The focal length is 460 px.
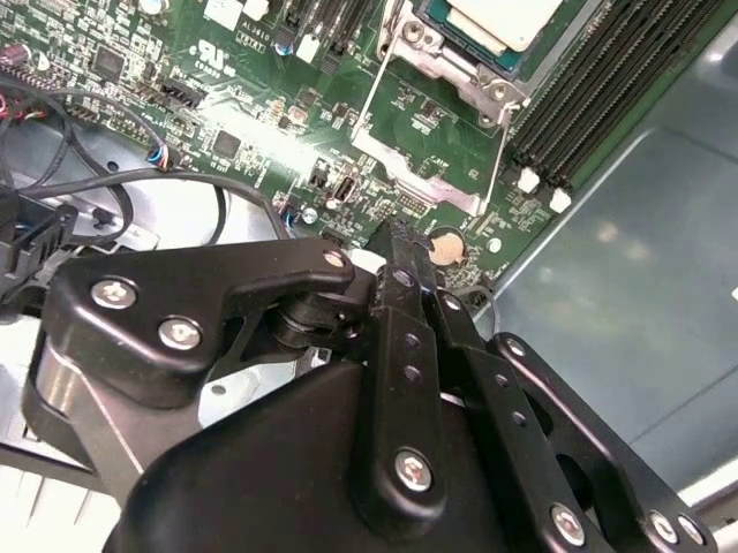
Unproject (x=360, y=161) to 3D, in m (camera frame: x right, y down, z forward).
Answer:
(-0.003, -0.055, 0.224)

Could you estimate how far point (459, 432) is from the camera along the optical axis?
0.08m

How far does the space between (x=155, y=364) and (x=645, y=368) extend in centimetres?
16.2

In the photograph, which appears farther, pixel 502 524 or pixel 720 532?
pixel 720 532

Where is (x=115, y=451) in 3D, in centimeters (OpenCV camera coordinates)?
(-3.4, 2.4, 6.2)

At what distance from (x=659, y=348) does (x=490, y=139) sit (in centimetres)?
11.7

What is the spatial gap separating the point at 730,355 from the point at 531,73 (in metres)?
0.14

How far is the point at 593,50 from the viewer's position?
194 millimetres

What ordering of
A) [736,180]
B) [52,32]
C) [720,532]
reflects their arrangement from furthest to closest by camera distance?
[52,32] → [736,180] → [720,532]

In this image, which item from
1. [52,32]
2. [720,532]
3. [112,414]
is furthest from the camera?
[52,32]

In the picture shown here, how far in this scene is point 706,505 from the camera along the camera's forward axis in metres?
0.12

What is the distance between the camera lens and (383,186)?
0.23 meters

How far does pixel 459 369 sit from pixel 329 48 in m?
0.14

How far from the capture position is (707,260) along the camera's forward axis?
6.18 inches

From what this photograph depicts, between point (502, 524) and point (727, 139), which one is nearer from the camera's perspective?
point (502, 524)

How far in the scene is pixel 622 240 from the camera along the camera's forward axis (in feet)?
0.64

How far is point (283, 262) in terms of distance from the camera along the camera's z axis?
0.10 meters

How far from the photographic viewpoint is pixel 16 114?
0.662ft

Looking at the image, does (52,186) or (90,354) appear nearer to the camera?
(90,354)

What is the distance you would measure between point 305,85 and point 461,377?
0.520 feet

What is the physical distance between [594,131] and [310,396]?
20.2 centimetres

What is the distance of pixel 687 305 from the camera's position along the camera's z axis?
15.6cm

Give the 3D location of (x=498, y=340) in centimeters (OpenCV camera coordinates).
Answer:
(3.5, 1.8, 12.2)
